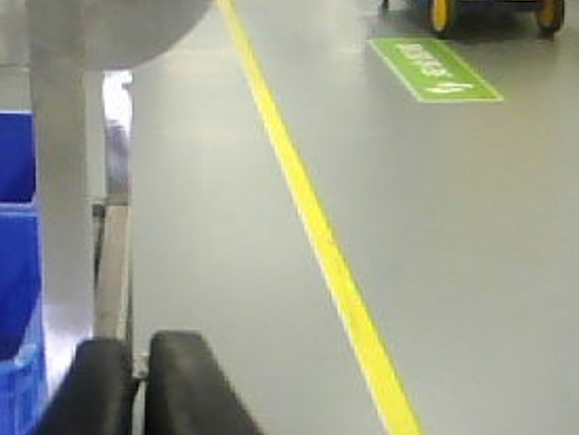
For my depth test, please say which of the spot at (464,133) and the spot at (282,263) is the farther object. The spot at (464,133).
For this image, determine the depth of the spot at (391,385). 186 centimetres.
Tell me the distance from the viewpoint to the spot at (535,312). 214 centimetres.
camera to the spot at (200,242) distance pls 231 centimetres.
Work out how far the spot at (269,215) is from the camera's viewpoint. 246 centimetres.
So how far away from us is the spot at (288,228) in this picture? 241 centimetres.
